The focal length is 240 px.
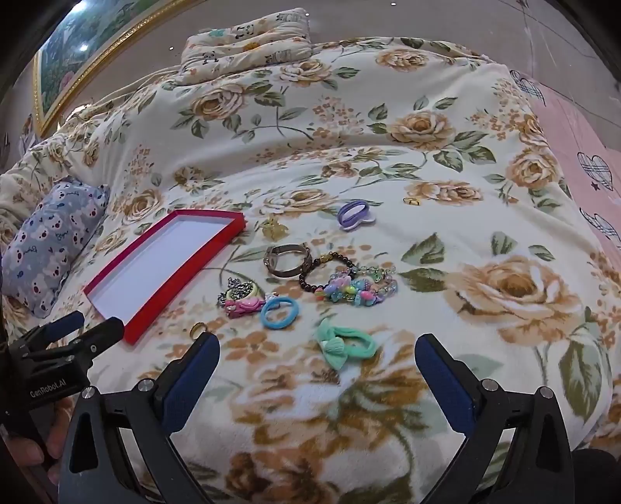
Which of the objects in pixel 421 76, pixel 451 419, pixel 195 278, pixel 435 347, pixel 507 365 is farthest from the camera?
pixel 421 76

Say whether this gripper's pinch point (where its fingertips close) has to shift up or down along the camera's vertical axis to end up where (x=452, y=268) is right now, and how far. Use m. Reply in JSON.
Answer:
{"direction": "up", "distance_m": 0.033}

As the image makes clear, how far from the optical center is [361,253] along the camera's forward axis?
11.42 inches

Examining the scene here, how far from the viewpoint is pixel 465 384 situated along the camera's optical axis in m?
0.066

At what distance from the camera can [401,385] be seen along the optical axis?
149 mm

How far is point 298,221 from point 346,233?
87 mm

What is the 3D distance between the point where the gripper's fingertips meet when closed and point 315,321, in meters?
0.090

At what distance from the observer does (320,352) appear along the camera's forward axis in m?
0.184

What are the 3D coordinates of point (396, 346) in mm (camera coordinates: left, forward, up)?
(-64, 176, -64)

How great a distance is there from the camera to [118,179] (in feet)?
1.924

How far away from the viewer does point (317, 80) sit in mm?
512

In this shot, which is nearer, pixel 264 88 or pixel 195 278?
pixel 195 278

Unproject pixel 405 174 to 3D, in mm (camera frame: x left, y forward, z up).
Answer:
(-196, 468, 200)

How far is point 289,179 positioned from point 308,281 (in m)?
0.336

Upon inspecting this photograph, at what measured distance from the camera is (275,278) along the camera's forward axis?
0.939 feet

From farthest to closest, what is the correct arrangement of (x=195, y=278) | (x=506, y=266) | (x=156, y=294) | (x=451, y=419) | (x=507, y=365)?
1. (x=195, y=278)
2. (x=156, y=294)
3. (x=506, y=266)
4. (x=507, y=365)
5. (x=451, y=419)

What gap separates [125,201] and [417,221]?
844 mm

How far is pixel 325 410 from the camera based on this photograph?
14.5 centimetres

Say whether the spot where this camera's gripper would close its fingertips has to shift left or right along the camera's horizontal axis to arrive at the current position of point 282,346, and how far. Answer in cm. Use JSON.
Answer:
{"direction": "left", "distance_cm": 2.9}

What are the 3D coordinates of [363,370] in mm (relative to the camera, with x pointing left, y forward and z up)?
(-36, 164, -77)

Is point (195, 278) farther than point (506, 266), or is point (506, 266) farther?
point (195, 278)

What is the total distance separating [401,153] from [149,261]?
0.615 metres

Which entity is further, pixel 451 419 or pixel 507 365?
pixel 507 365

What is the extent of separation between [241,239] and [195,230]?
137 millimetres

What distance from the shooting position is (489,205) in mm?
334

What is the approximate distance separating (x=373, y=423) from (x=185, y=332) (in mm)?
212

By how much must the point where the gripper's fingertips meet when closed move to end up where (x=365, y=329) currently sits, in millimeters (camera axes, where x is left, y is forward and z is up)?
(-42, 69, -18)
